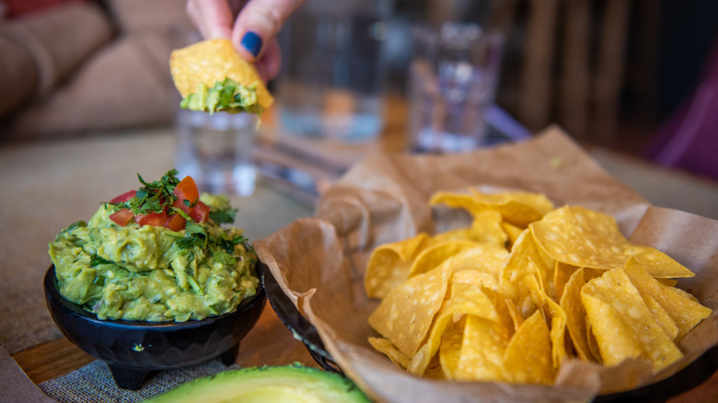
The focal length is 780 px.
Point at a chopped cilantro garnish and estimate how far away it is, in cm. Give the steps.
Pixel: (153, 195)
Endpoints: (121, 208), (179, 179)
Apparent size = √((179 - 121)² + (208 - 179)²) = 65 px
Real size ≈ 3.2 cm
Distance from the camera = focal length × real size / apparent size = 780 × 3.2 / 65 = 38.4 cm
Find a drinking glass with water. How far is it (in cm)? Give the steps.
Pixel: (452, 86)
Endpoints: (437, 152), (466, 24)
Apparent size = √((466 - 437)² + (152 - 24)²) = 131 px
Real size ≈ 13.1 cm
Distance from the camera = focal length × real size / apparent size = 780 × 13.1 / 131 = 78.0 cm
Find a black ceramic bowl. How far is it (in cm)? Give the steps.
Pixel: (151, 337)
Endpoints: (63, 333), (241, 339)
Apparent size = √((241 - 63)² + (339 - 333)²) = 178 px
Real size ≈ 8.3 cm
Distance from the camera = focal length × real size / apparent size = 780 × 8.3 / 178 = 36.4 cm
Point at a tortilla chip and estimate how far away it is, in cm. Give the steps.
Pixel: (597, 243)
Endpoints: (533, 223), (693, 274)
Apparent size = √((693 - 533)² + (274 - 223)²) = 168 px
Real size ≈ 9.4 cm
Distance from the camera = focal length × real size / apparent size = 780 × 9.4 / 168 = 43.6 cm
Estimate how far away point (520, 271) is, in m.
0.42
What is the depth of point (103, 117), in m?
0.85
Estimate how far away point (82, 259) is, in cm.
36.7
